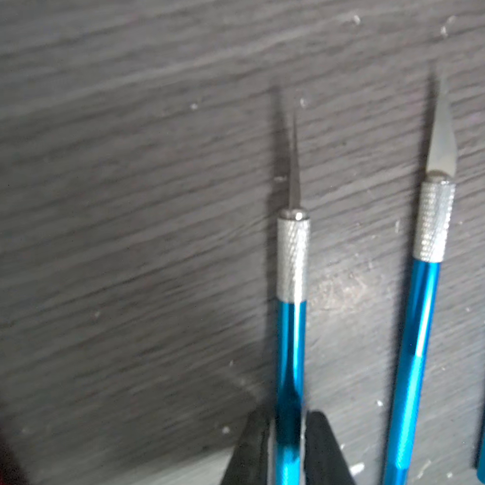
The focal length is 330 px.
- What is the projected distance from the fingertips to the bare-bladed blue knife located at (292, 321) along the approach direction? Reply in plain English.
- Estimated 0.5 centimeters.
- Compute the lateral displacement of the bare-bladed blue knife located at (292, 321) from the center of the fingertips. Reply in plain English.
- Probably 0.3 centimeters to the right.
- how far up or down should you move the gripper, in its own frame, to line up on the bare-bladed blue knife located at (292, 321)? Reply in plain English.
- Go 3.4 centimeters up.
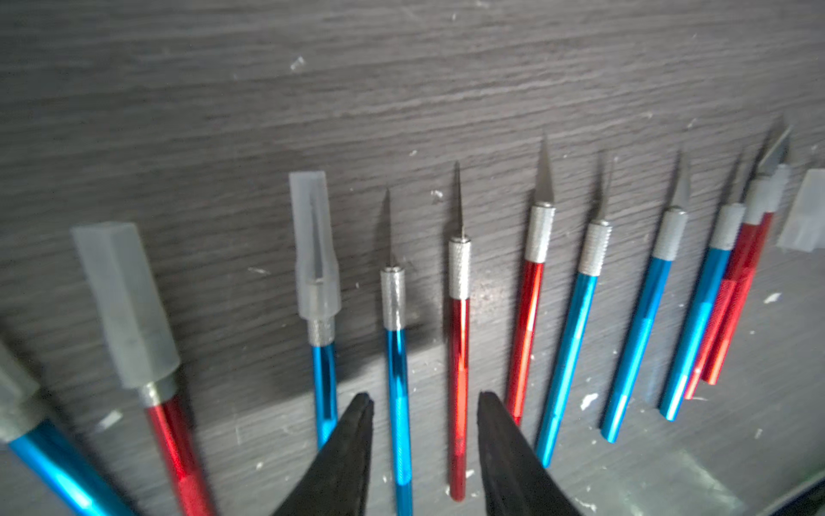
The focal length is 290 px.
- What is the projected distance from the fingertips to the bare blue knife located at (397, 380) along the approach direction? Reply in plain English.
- Estimated 1.0 centimeters.
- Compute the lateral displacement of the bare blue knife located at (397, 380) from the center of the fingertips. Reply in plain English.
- Probably 0.8 centimeters to the left.
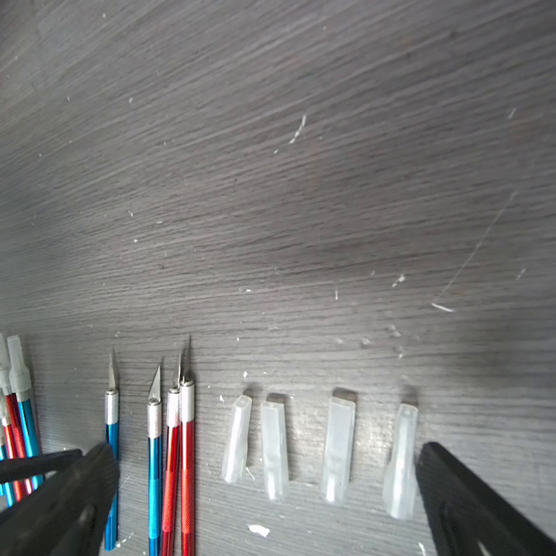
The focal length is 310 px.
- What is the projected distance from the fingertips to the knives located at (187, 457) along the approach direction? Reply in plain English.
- Estimated 5.8 centimeters.
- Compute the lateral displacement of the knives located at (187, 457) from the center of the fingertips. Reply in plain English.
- Probably 5.2 centimeters to the left.
